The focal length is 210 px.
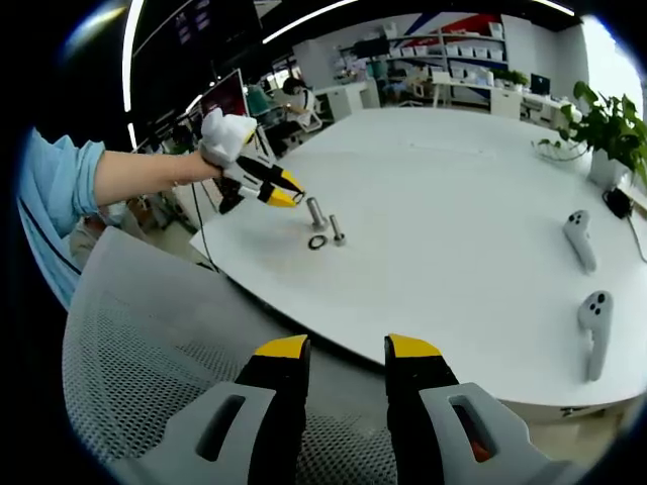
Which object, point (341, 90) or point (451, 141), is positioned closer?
point (451, 141)

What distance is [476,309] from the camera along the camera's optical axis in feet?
0.731

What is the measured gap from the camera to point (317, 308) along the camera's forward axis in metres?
0.293

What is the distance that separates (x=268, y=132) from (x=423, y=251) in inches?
104.12

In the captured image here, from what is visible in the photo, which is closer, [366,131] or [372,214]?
[372,214]

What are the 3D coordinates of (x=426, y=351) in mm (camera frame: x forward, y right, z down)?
(86, 42, 51)

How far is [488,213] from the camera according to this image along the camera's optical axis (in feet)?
1.065

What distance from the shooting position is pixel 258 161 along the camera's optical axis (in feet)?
1.080

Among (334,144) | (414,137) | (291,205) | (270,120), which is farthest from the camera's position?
(270,120)

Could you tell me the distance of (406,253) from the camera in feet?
1.048

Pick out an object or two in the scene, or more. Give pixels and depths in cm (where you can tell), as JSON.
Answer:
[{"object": "mesh chair", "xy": [151, 353]}, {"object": "thick stud", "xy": [314, 214], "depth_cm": 39.0}, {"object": "thin bolt", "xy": [339, 234], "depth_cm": 36.4}, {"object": "flat washer", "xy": [318, 241], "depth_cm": 39.0}]

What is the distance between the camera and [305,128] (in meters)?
2.331

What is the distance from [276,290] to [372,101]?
4313mm

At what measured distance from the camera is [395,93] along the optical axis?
143.45 inches

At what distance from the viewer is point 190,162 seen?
0.255 meters

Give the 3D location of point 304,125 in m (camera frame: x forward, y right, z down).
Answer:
(2.307, -0.399, -1.427)

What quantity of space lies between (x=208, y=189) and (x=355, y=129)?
66.87 inches

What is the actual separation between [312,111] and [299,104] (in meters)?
0.209
